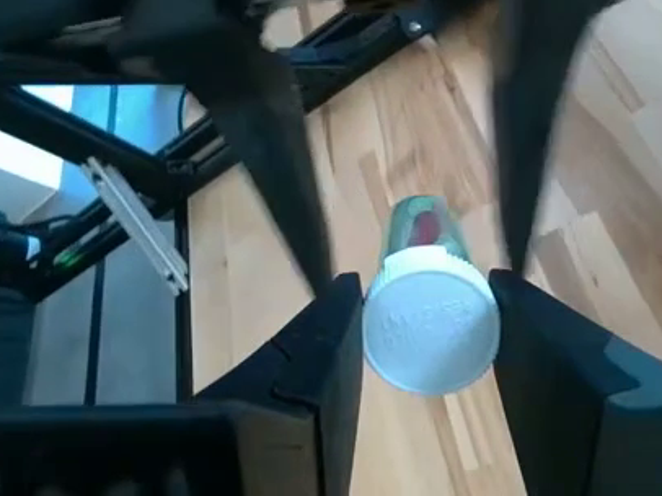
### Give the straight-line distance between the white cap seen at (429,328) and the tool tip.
15 millimetres

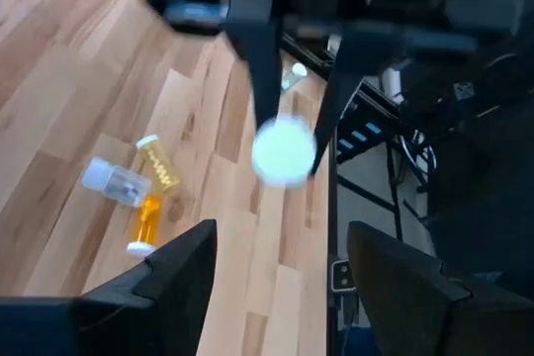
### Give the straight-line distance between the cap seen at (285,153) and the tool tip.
38 millimetres

